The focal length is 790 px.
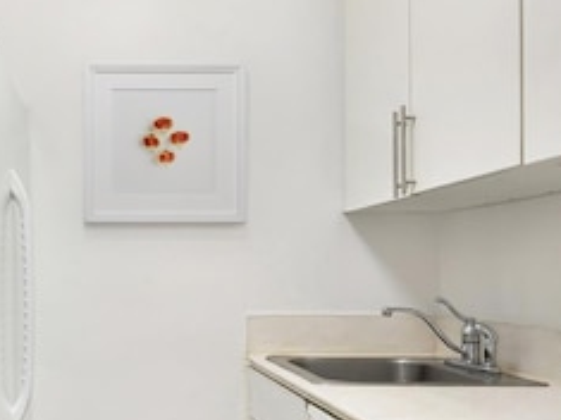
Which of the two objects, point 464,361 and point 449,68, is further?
point 464,361

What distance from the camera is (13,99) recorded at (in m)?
2.01

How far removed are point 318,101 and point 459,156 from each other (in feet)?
3.06

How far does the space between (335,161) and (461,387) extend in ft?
3.40

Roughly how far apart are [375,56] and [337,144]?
1.29 ft

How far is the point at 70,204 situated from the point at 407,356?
117cm

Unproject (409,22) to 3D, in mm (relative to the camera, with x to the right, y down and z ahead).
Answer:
(297, -456, 2151)

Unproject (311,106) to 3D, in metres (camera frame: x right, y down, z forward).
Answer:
(0.08, -0.33, 2.71)

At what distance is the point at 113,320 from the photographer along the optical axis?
2.48m

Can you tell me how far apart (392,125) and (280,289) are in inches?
26.7

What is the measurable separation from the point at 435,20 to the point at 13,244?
1128 mm

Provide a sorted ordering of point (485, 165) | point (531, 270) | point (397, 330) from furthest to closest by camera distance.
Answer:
point (397, 330) > point (531, 270) > point (485, 165)

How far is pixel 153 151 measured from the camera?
2554 mm

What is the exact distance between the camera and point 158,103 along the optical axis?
2.58 m

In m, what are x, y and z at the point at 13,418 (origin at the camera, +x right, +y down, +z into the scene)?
(-0.67, 0.53, 1.89)

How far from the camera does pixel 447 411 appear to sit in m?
1.54

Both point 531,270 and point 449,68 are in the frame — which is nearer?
point 449,68

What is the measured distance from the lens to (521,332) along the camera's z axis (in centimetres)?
223

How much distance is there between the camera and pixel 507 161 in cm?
165

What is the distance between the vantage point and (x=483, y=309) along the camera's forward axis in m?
2.48

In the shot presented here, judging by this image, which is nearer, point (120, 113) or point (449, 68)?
point (449, 68)

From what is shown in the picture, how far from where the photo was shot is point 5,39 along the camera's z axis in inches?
98.4

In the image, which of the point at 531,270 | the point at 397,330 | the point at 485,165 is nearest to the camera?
the point at 485,165
